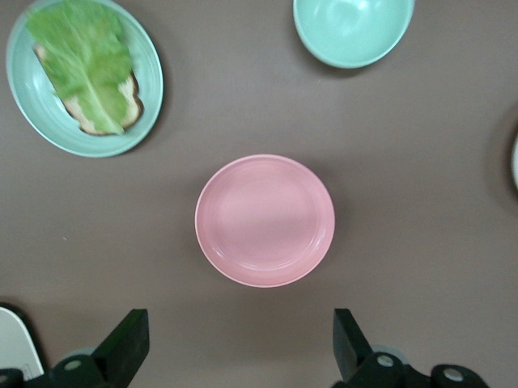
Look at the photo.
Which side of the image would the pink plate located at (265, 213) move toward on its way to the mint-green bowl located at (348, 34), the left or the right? right
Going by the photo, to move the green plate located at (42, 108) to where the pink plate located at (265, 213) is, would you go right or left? right
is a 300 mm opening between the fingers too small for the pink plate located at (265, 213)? no
